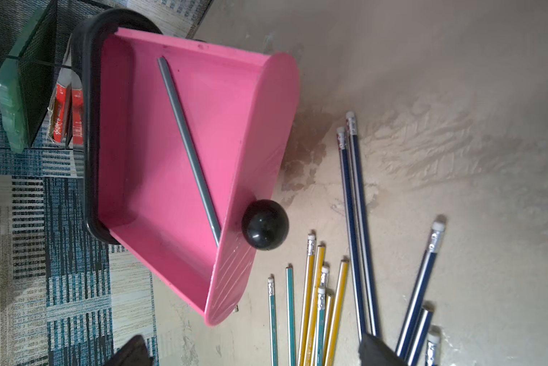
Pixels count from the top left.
**Question:** Find the distance between the black knob and the camera. In mm, please. Answer in a sentence.
**Answer:** The camera is 149 millimeters from the black knob.

**Question:** Can I get the width of the black knob, in mm? Tell me briefly.
**Answer:** Probably around 30 millimeters.

**Question:** depth from camera for the pencil near column 311, row 236
In mm, please. Answer in a sentence.
**Answer:** The depth is 251 millimeters.

